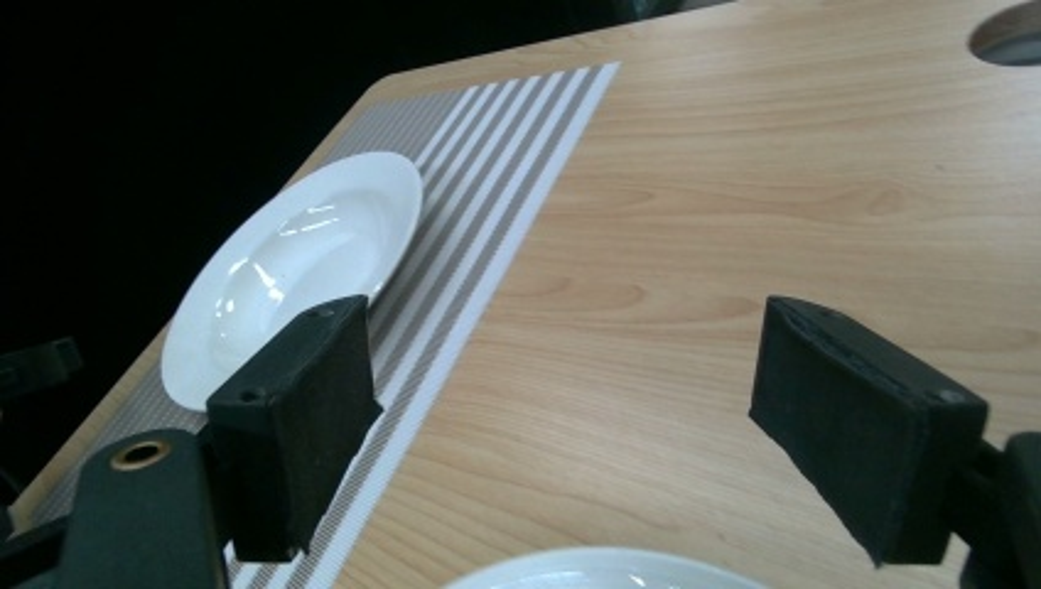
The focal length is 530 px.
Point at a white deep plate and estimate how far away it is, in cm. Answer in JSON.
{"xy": [295, 268], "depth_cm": 40.4}
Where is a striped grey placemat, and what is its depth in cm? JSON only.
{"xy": [492, 209], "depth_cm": 34.0}
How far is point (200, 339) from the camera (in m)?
0.36
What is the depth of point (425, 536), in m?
0.22
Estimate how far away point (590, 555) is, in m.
0.14
